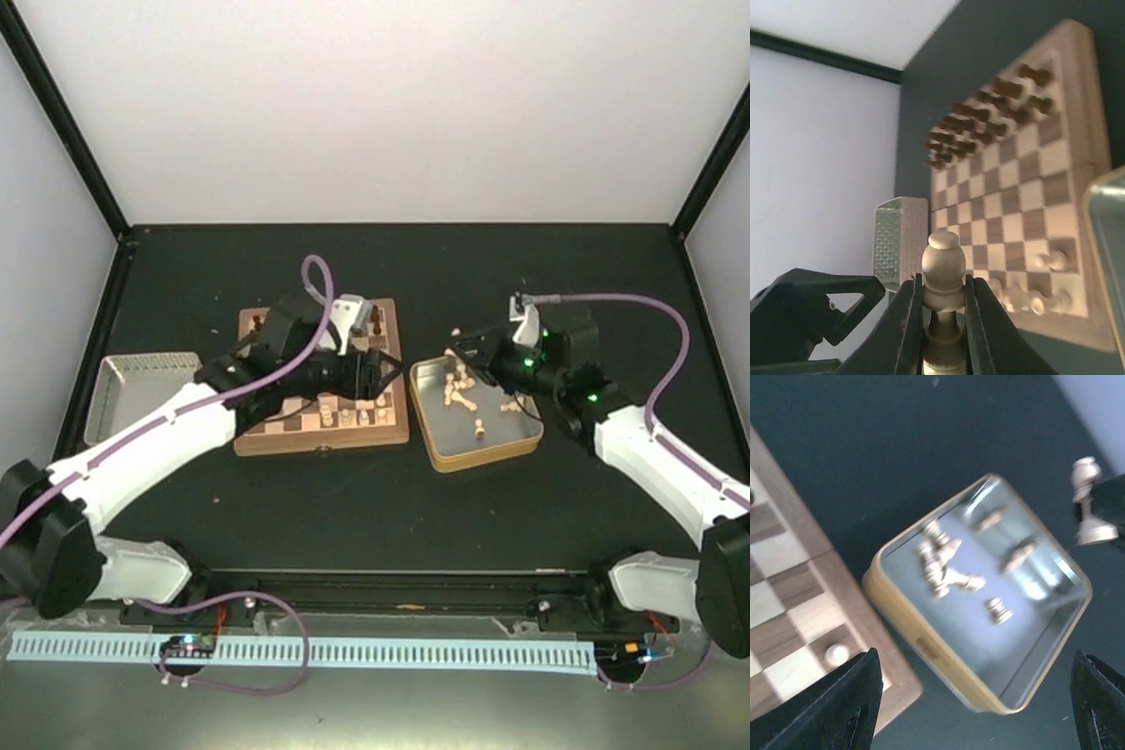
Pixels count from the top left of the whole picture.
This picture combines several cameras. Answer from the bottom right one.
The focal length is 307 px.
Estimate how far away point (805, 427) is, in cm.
31.4
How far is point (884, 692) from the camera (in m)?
0.238
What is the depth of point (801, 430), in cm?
31.1
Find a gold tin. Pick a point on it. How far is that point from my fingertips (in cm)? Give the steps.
Where the fingertips would meet: pixel (976, 670), depth ~ 9.6 cm
Gold tin: pixel (958, 687), depth ~ 28.1 cm
Forward = object depth - fingertip depth = 28.1 - 9.6 = 18.5 cm
Right of the fingertips ~ -1.6 cm
Down from the fingertips ~ 8.0 cm
Distance = sqrt(forward**2 + right**2 + down**2) = sqrt(18.5**2 + (-1.6)**2 + 8.0**2) = 20.2 cm
